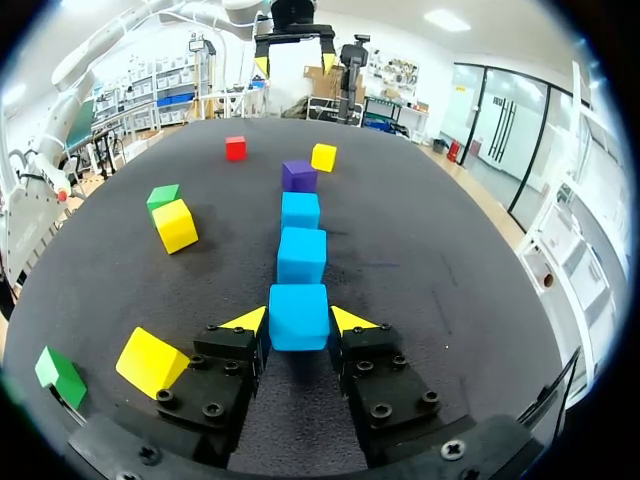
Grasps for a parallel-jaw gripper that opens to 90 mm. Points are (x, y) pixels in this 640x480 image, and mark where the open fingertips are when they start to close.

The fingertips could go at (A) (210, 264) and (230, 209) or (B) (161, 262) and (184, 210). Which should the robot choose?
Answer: B

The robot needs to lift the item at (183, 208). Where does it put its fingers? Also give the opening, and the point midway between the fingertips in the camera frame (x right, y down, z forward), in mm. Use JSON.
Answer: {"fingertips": [[152, 245], [202, 221]], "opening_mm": 52, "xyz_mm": [-112, 0, 161]}

